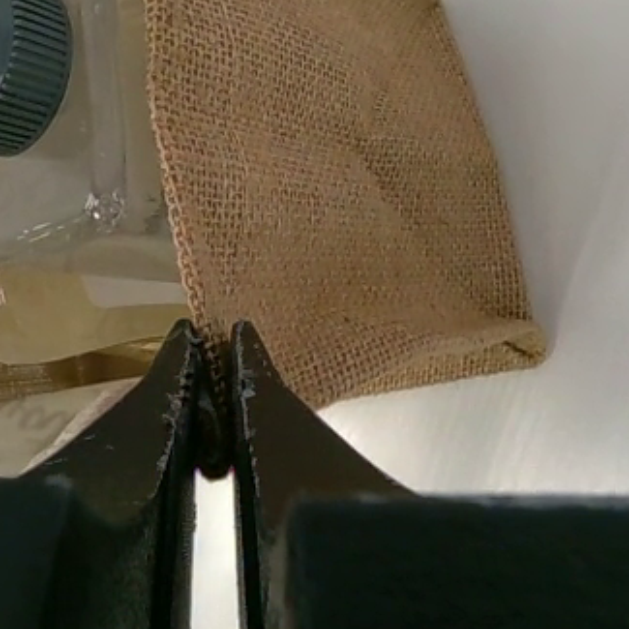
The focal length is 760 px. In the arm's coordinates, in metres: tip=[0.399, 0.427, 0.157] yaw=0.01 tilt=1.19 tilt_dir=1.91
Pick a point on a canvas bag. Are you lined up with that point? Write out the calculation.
Canvas bag: pixel (335, 206)
Where the gripper would land if it went straight down: (459, 354)
Gap right in the image ≈ 0.009 m (measured in the arm's xy plane; from this camera angle, the point appears left of the landing spot)
Gap up in the image ≈ 0.031 m
Image right, in the arm's axes = (cos(yaw), sin(yaw)) = (cos(0.01), sin(0.01)) = (1.000, 0.010)
Image up, in the arm's axes = (-sin(yaw), cos(yaw)) = (-0.010, 1.000)
Move = gap right × image right + gap up × image up = 0.009 × (1.000, 0.010) + 0.031 × (-0.010, 1.000) = (0.009, 0.031) m
New position = tip + move = (0.399, 0.427) + (0.009, 0.031) = (0.408, 0.458) m
Distance to move = √(0.009² + 0.031²) = 0.032 m
Lined up (within 0.02 m)? 0.032 ≥ 0.02, so no
